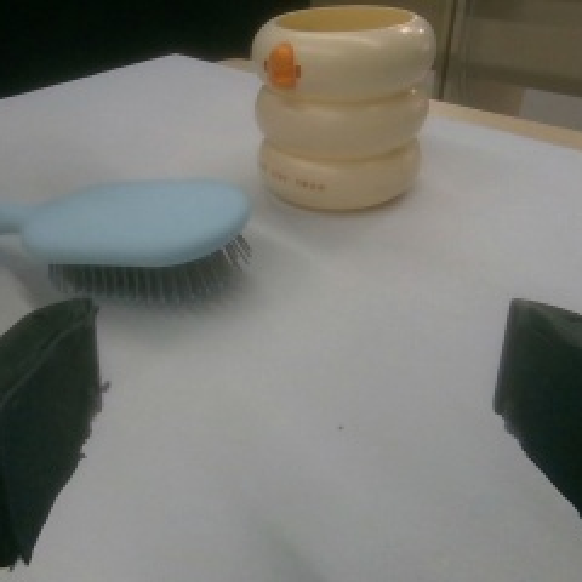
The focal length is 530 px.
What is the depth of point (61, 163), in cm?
40.5
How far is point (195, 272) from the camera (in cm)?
27.5
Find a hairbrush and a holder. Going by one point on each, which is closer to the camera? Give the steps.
Hairbrush: at (129, 224), depth ≈ 24.5 cm
Holder: at (345, 103), depth ≈ 28.2 cm
Comparison: 24.5 < 28.2
Answer: hairbrush
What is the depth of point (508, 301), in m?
0.245
